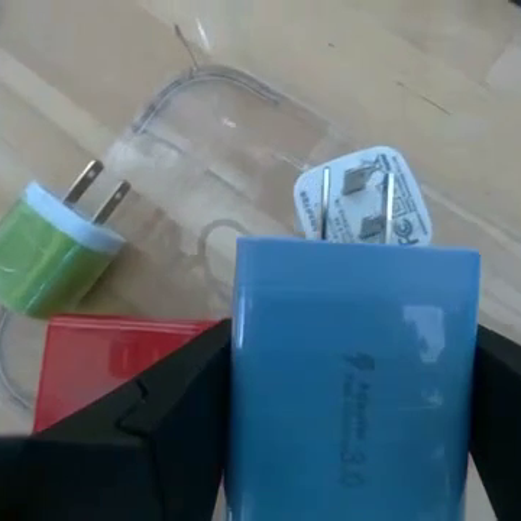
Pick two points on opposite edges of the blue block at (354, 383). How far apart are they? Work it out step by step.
Real span ~ 4.2 cm
Endpoints: (231, 378), (471, 389)
Span in the image = sqrt((471 - 231)**2 + (389 - 378)**2) = 240 px
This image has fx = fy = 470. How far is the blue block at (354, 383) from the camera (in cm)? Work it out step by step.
Distance from the camera = focal length * real span / span in the image = 470 * 4.2 / 240 = 8.2 cm
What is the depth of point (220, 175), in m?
0.172
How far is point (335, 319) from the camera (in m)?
0.081
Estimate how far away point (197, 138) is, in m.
0.175
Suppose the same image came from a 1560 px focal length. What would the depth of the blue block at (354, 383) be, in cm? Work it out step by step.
Distance from the camera = focal length * real span / span in the image = 1560 * 4.2 / 240 = 27.3 cm
